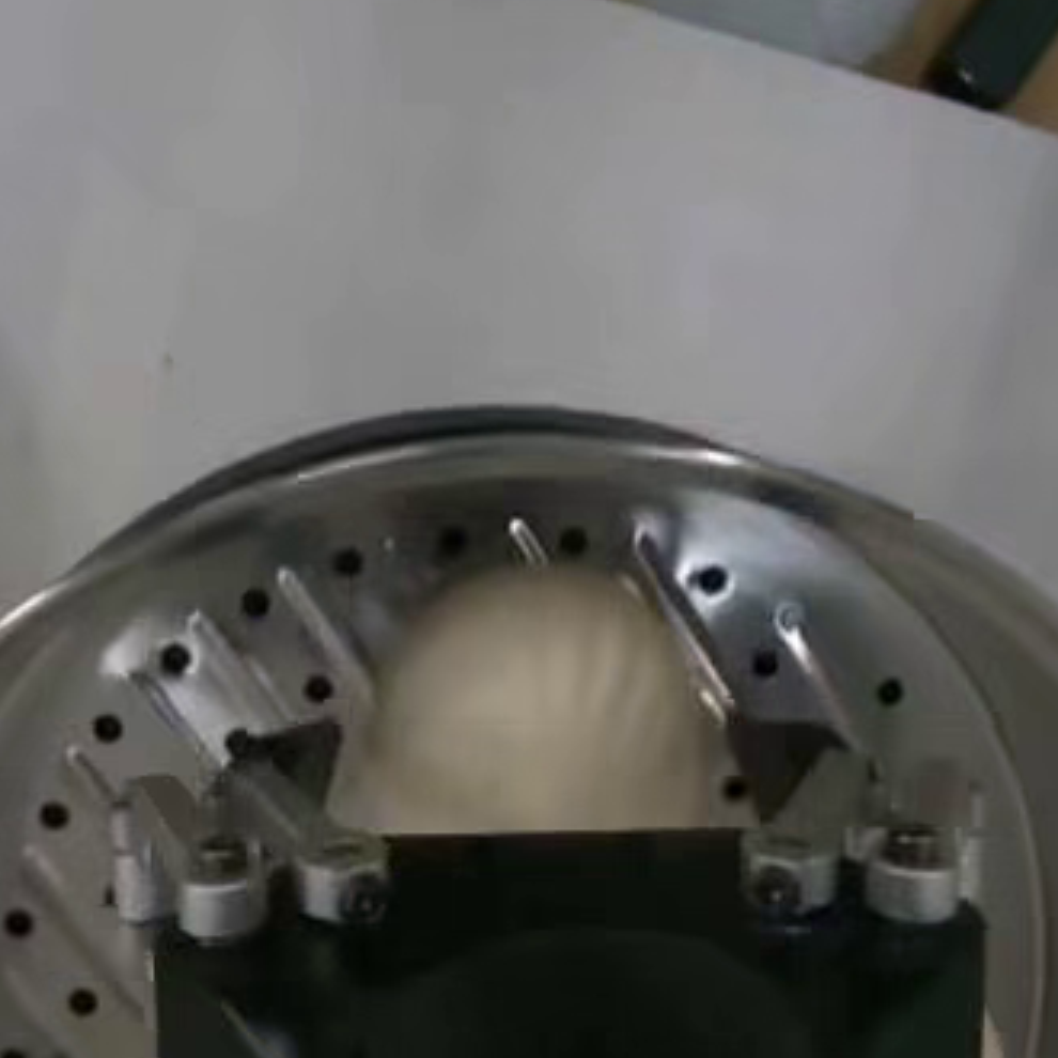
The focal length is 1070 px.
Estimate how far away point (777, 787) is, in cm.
19.0
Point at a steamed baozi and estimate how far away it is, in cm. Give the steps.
Position in the image: (520, 700)
Endpoints: (377, 701), (694, 694)
Size in the image = √((694 − 377)² + (701 − 694)²) = 317 px
Physical size ≈ 6.9 cm
Depth = focal length × physical size ÷ size in the image = 1070 × 6.9 ÷ 317 = 23.3 cm
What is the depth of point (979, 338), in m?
0.397
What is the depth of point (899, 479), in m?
0.401
